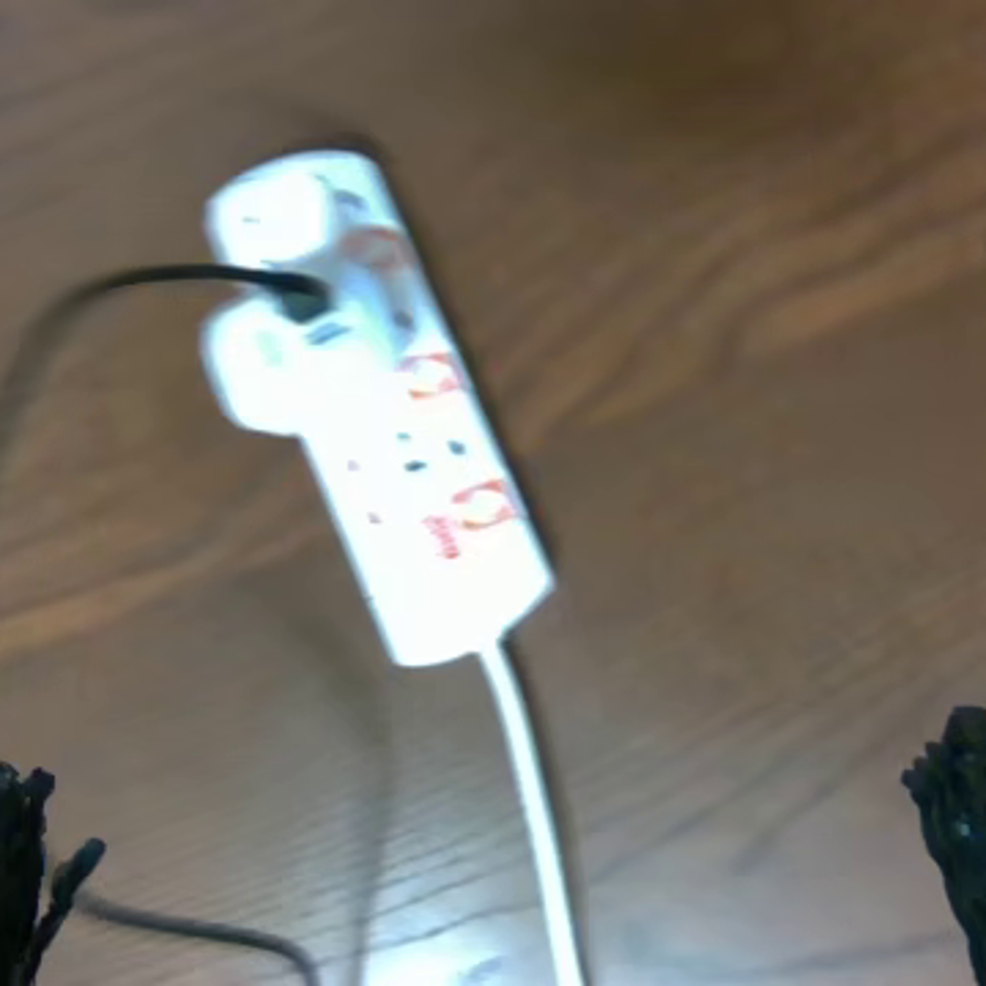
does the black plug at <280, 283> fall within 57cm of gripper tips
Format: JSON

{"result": true}

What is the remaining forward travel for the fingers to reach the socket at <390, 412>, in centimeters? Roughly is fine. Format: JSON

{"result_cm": 25}

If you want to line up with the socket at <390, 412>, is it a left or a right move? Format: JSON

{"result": "left"}

